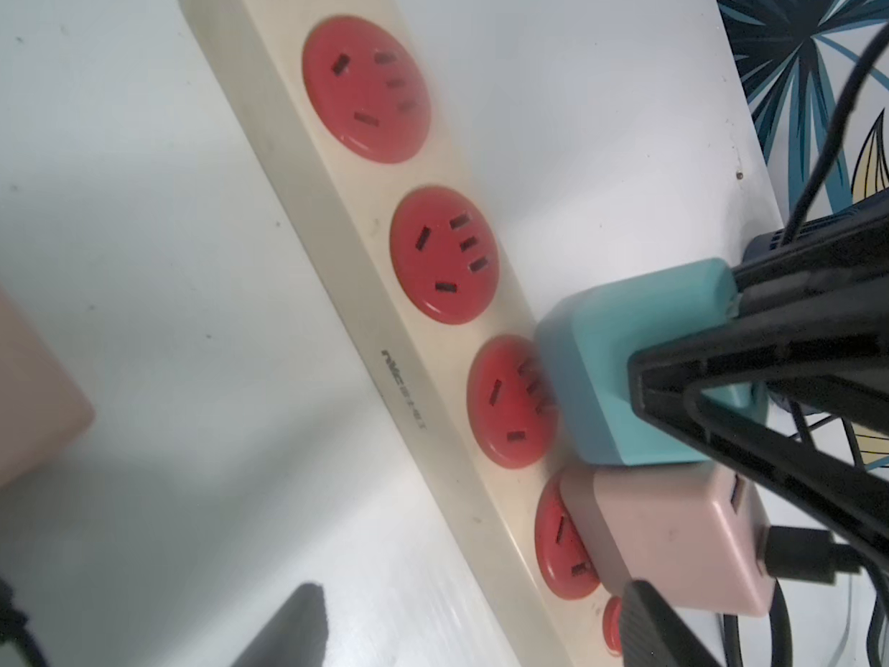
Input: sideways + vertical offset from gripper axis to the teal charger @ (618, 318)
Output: Right by 3.5 centimeters, up by 3.8 centimeters
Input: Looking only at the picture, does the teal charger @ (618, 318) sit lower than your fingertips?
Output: No
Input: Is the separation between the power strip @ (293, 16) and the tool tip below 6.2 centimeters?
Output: No
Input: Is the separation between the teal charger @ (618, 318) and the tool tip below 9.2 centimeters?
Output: Yes
